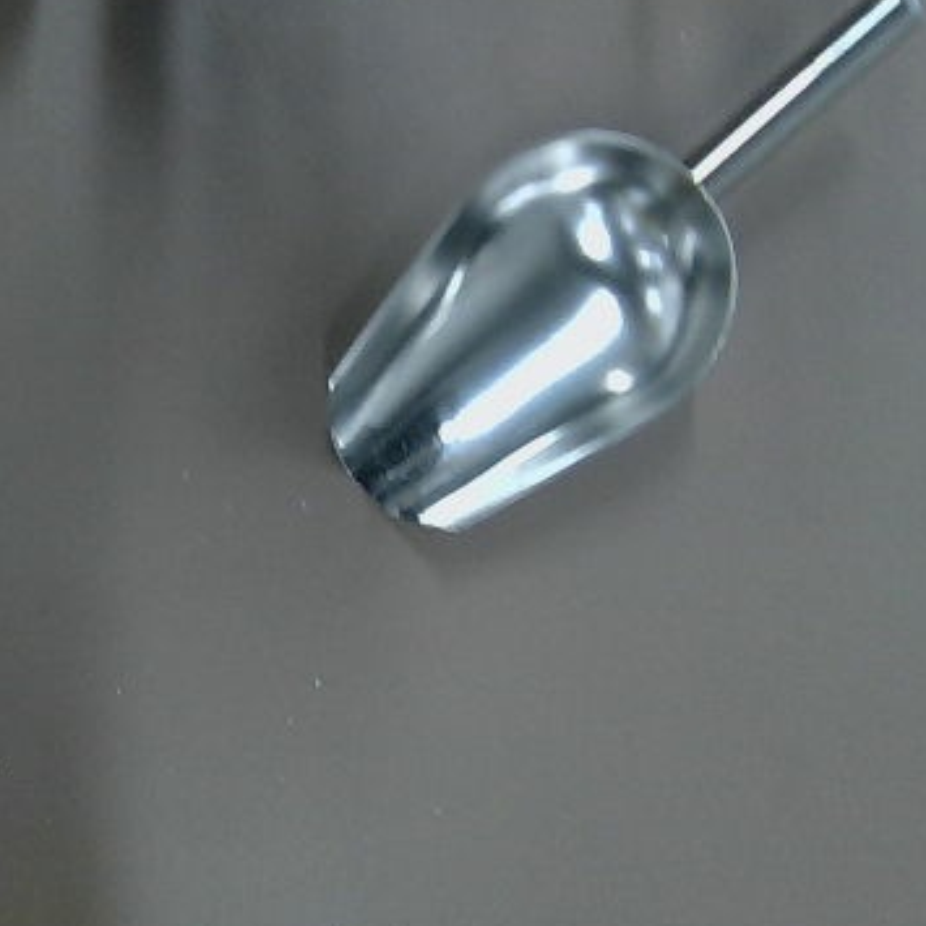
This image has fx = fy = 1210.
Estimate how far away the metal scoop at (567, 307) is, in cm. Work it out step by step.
Actual size ≈ 22.7 cm
Opposite edges: (382, 504), (815, 44)
Apparent size = √((815 - 382)² + (504 - 44)²) = 632 px
Depth = focal length · actual size / apparent size = 1210 · 22.7 / 632 = 43.5 cm
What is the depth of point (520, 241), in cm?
41.4
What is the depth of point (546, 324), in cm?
41.3
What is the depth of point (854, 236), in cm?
44.8
